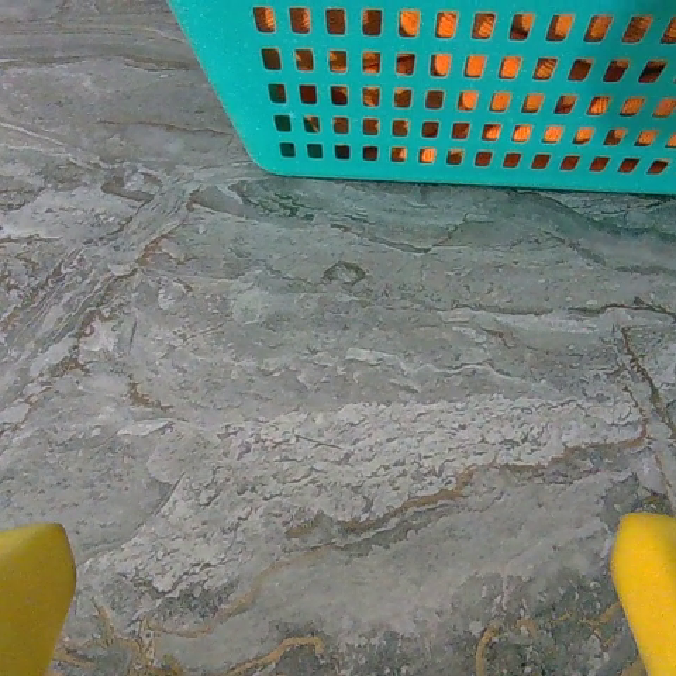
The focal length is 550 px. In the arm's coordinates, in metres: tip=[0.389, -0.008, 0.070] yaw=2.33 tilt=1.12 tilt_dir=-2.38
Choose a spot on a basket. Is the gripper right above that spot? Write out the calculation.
Basket: at (655, 97)
Where the gripper would land: (346, 616)
Offset right in the picture ≈ 0.100 m
Offset up in the picture ≈ 0.135 m
Picture right, in the arm's axes = (cos(yaw), sin(yaw)) = (cos(2.33), sin(2.33)) = (-0.688, 0.725)
Picture up, in the arm's axes = (-sin(yaw), cos(yaw)) = (-0.725, -0.688)
Move = offset right * picture right + offset up * picture up = 0.100 * (-0.688, 0.725) + 0.135 * (-0.725, -0.688) = (-0.167, -0.020) m
Goal = tip + move = (0.389, -0.008) + (-0.167, -0.020) = (0.222, -0.028) m
Length of the move = sqrt((-0.167)^2 + (-0.020)^2) = 0.168 m
Lined up (within 0.02 m)? 0.168 >= 0.02, so no
